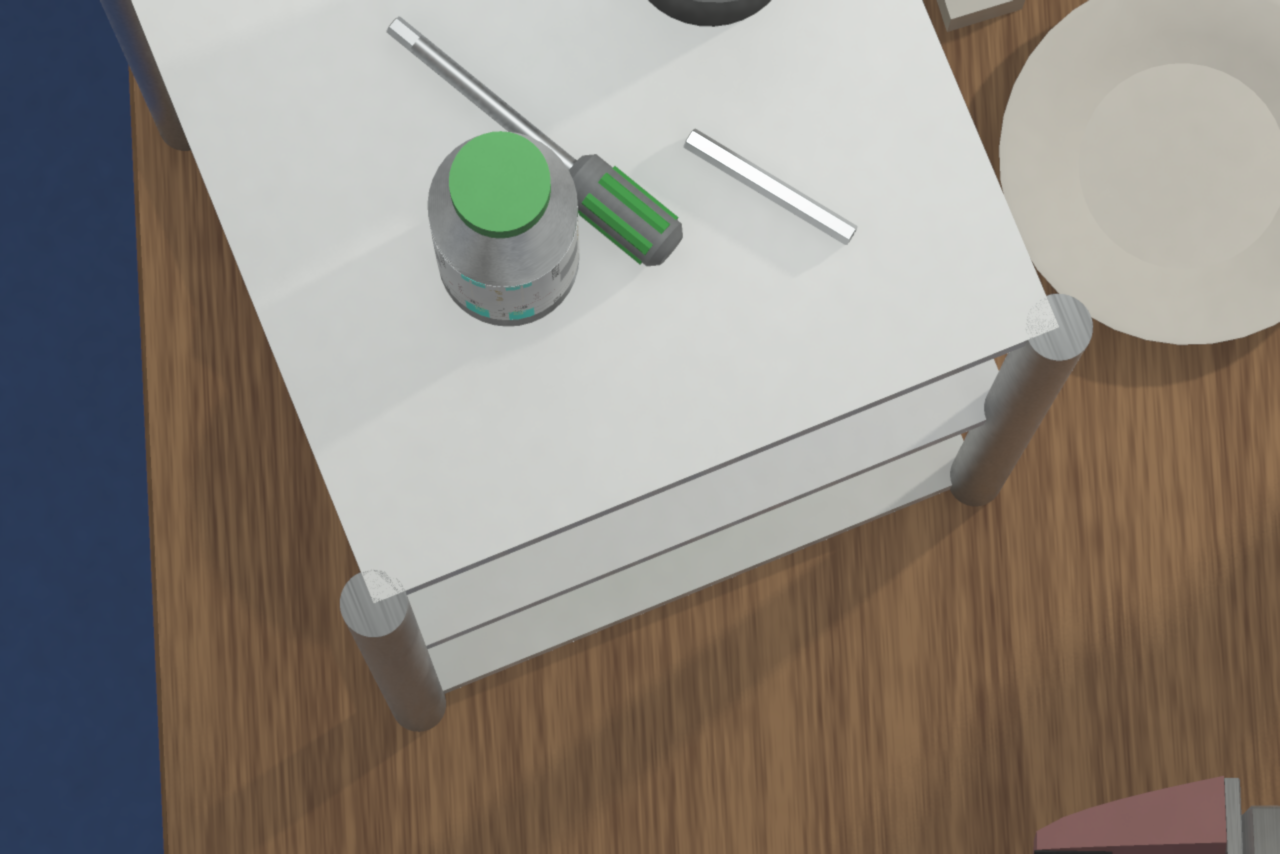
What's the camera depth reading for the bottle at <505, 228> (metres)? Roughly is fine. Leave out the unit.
1.6

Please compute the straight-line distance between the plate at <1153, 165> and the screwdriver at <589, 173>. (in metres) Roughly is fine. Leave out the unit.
0.5

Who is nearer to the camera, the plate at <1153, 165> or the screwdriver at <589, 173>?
screwdriver

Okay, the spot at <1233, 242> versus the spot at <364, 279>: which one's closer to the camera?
spot at <364, 279>

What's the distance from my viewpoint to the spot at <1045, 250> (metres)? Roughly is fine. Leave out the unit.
2.2

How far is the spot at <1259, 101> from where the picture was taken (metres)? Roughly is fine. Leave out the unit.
2.2

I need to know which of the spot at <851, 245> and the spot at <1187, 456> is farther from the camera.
spot at <1187, 456>

